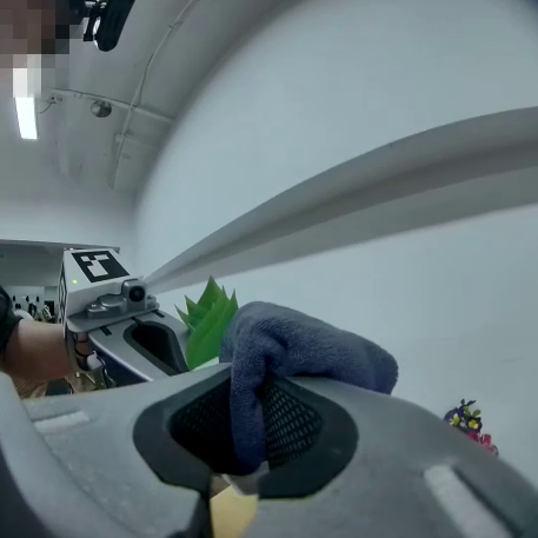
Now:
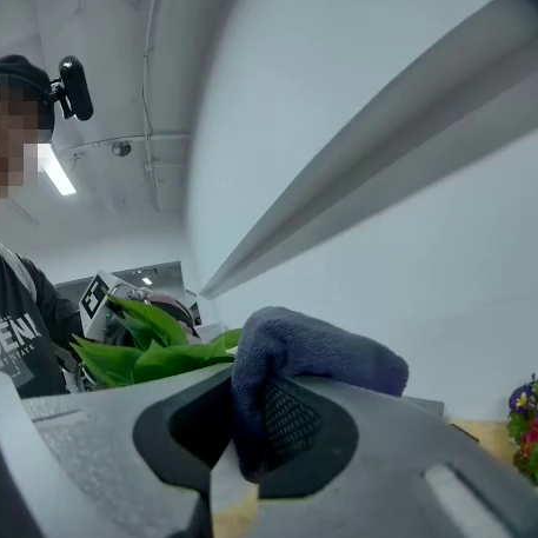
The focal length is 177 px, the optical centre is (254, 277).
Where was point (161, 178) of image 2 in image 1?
[128, 154]
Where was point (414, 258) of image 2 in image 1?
[368, 291]
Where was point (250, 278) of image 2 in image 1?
[195, 282]
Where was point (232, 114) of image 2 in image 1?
[230, 115]
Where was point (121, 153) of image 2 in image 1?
[99, 113]
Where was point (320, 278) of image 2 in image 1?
[274, 295]
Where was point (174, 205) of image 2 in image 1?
[131, 187]
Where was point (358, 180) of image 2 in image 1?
[332, 213]
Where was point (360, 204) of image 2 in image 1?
[329, 234]
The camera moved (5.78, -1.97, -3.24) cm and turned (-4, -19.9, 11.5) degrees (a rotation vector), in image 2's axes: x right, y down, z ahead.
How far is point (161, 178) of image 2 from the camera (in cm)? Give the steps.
Match in image 1: (128, 154)
Lens distortion: too large to triangulate
Depth ≈ 202.4 cm
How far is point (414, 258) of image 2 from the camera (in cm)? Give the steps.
Match in image 1: (368, 291)
Lens distortion: too large to triangulate
Depth ≈ 33.3 cm
